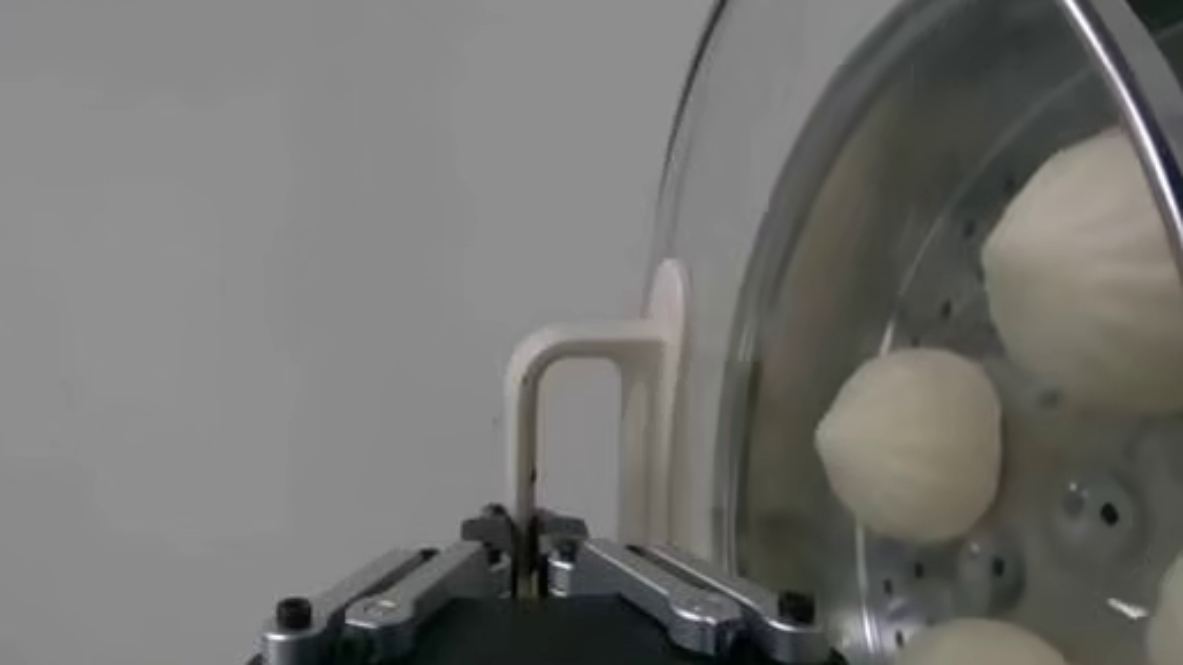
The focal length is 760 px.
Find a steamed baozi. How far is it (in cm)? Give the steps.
Position in the image: (914, 445)
Edges: (909, 348), (909, 541)
Span in the image = 541 - 348 = 193 px
Actual span ≈ 7.4 cm
Depth = focal length * actual span / span in the image = 760 * 7.4 / 193 = 29.1 cm
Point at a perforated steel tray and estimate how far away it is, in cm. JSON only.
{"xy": [1094, 521], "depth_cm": 22.9}
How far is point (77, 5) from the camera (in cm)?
48.9
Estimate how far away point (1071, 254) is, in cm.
19.2
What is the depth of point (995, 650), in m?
0.231
